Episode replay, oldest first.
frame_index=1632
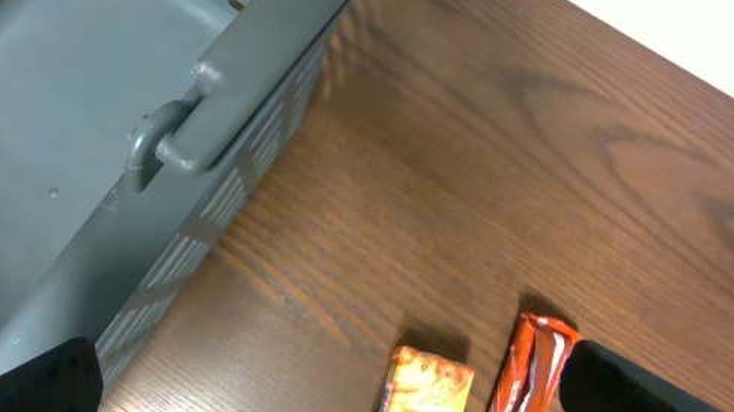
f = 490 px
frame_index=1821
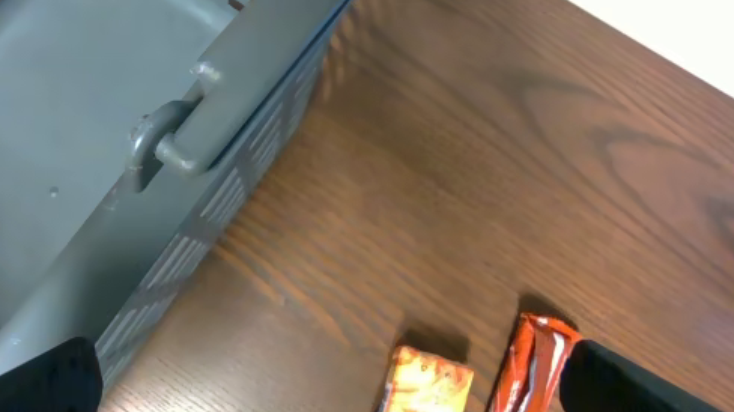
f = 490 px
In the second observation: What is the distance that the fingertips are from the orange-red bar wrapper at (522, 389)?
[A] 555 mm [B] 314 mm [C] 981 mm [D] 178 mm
[B]
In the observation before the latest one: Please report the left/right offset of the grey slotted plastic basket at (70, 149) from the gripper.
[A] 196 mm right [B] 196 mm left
[B]
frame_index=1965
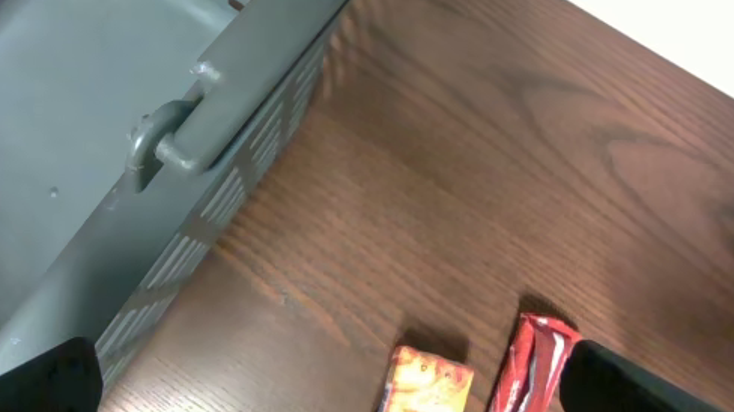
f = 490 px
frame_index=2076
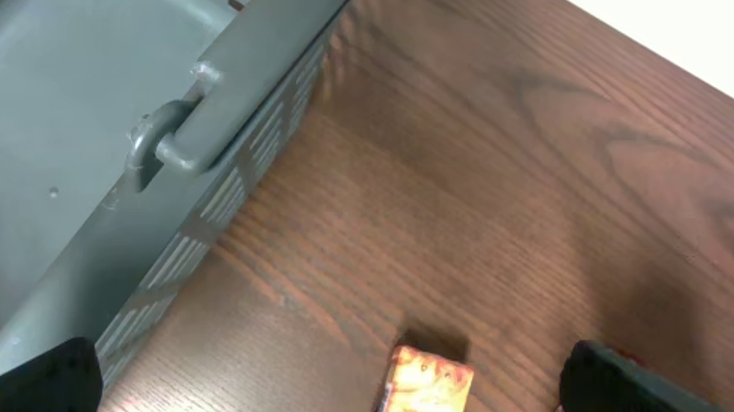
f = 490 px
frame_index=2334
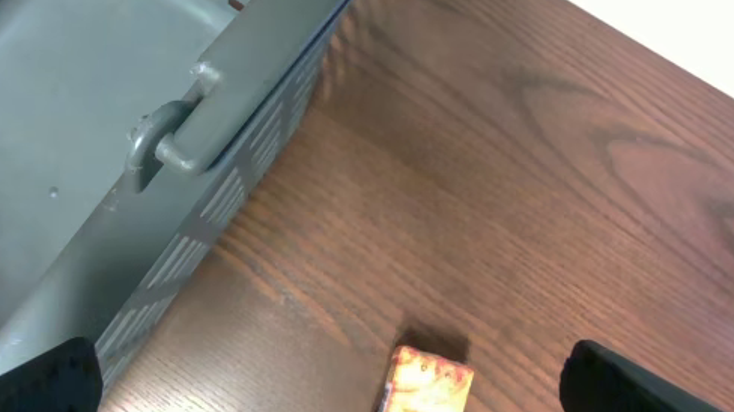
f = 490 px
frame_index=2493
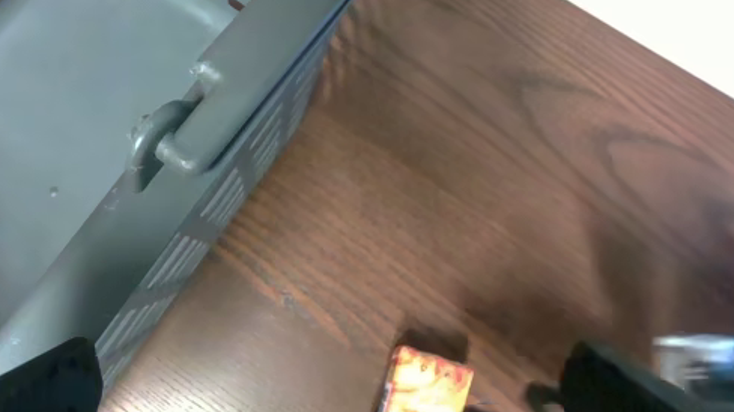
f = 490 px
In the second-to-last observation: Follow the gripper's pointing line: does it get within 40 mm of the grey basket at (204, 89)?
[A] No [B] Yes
[A]
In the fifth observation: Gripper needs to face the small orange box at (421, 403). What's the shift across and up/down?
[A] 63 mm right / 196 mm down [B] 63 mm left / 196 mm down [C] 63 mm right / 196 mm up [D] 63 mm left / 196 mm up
[A]
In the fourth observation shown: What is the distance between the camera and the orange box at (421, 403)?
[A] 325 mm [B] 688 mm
[A]
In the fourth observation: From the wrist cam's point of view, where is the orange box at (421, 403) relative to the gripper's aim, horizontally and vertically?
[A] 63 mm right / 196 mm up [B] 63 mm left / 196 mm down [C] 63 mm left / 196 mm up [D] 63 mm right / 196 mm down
[D]
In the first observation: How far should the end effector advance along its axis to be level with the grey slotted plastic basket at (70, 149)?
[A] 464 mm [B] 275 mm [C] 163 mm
[B]
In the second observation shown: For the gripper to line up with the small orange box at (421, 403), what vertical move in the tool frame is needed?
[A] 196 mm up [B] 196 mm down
[B]
